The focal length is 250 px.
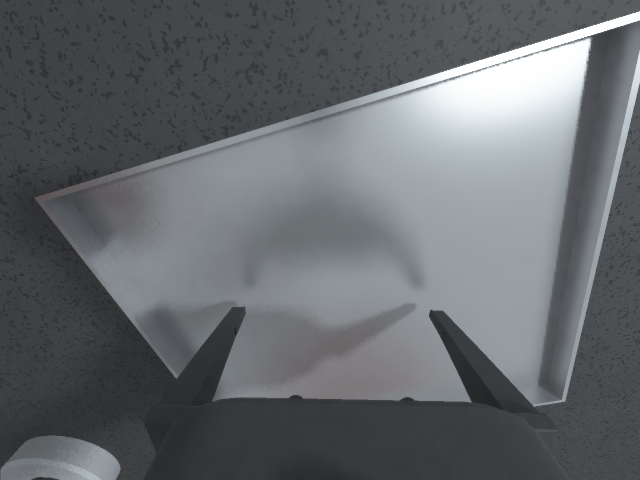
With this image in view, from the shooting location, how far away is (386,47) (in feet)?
0.35

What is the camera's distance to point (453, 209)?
13.6cm

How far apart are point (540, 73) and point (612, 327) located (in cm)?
18.5

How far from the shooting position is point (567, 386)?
0.18 meters

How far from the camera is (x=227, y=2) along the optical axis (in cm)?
10.1

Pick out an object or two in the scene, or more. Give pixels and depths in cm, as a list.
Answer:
- tray (380, 229): 14.1 cm

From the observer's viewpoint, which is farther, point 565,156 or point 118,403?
point 118,403

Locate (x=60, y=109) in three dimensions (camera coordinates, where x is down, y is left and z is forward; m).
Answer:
(-0.060, 0.119, 0.117)

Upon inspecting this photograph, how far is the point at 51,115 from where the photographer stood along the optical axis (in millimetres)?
118

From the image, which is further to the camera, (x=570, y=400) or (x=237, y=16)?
(x=570, y=400)

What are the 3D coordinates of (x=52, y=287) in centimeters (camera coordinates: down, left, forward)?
(3.0, 16.8, 16.0)

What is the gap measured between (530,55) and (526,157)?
4.3cm

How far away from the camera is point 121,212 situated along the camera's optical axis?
5.35 inches

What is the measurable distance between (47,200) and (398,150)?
17.0cm

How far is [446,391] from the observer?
0.664 ft

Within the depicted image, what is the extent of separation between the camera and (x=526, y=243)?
14.5cm
